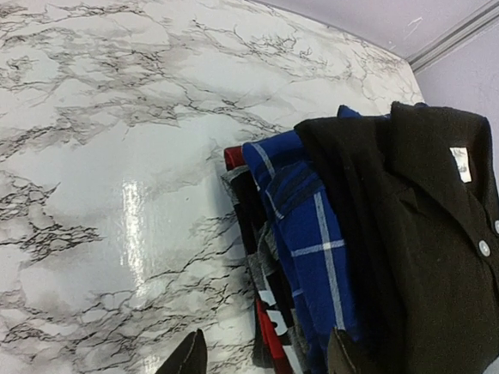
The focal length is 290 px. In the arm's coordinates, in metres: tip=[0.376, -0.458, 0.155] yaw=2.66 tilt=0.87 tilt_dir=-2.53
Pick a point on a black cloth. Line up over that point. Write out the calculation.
Black cloth: at (449, 292)
Where the gripper would land: (183, 311)
Error right in the image ≈ 0.100 m
Error up in the image ≈ 0.011 m
Image right, in the arm's axes = (cos(yaw), sin(yaw)) = (cos(2.66), sin(2.66)) = (-0.886, 0.463)
Image up, in the arm's axes = (-sin(yaw), cos(yaw)) = (-0.463, -0.886)
Move = error right × image right + error up × image up = 0.100 × (-0.886, 0.463) + 0.011 × (-0.463, -0.886) = (-0.094, 0.037) m
Target = tip + move = (0.376, -0.458) + (-0.094, 0.037) = (0.282, -0.421) m
Length of the move = √((-0.094)² + 0.037²) = 0.101 m
Lined up before the move (within 0.02 m)? 0.101 ≥ 0.02, so no
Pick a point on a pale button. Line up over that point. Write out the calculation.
Pale button: at (483, 247)
Where the gripper would land: (183, 311)
Error right in the image ≈ 0.155 m
Error up in the image ≈ 0.034 m
Image right, in the arm's axes = (cos(yaw), sin(yaw)) = (cos(2.66), sin(2.66)) = (-0.886, 0.463)
Image up, in the arm's axes = (-sin(yaw), cos(yaw)) = (-0.463, -0.886)
Move = error right × image right + error up × image up = 0.155 × (-0.886, 0.463) + 0.034 × (-0.463, -0.886) = (-0.153, 0.042) m
Target = tip + move = (0.376, -0.458) + (-0.153, 0.042) = (0.223, -0.416) m
Length of the move = √((-0.153)² + 0.042²) = 0.159 m
Lined up before the move (within 0.02 m)? 0.159 ≥ 0.02, so no
